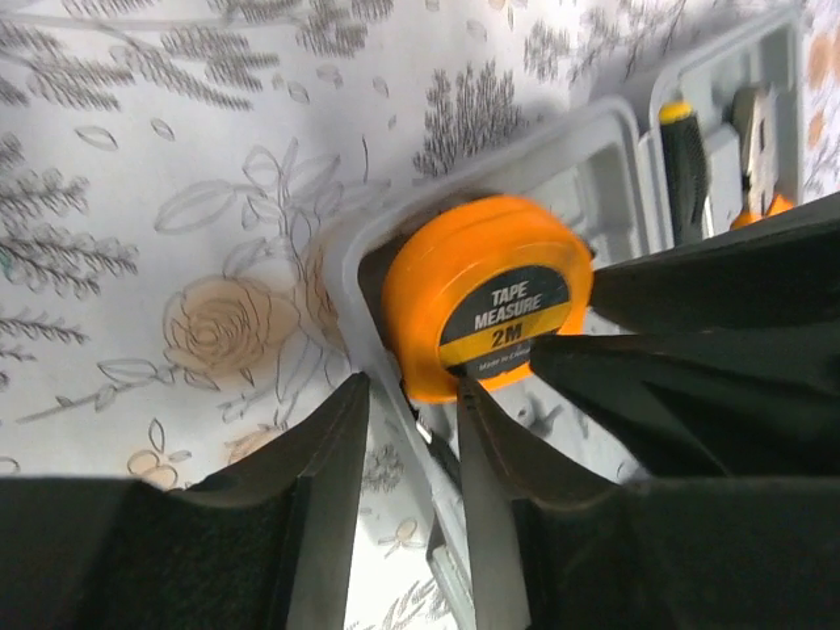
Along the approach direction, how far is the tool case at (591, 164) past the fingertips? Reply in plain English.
The forward offset of the tool case at (591, 164) from the gripper's fingertips along the gripper's pointing direction is 7.0 cm.
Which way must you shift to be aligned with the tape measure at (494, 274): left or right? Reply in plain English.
The tape measure at (494, 274) lies to the gripper's right.
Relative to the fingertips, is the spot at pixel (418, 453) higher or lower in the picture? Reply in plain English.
The spot at pixel (418, 453) is lower in the picture.
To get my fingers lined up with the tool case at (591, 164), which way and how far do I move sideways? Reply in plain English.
The side offset from the fingertips to the tool case at (591, 164) works out to 6.1 cm to the right.
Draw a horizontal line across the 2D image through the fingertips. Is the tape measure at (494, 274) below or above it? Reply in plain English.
In the 2D image, the tape measure at (494, 274) is above the fingertips.
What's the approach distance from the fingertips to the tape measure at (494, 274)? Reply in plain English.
The axial distance from the jaws to the tape measure at (494, 274) is 0.7 cm.
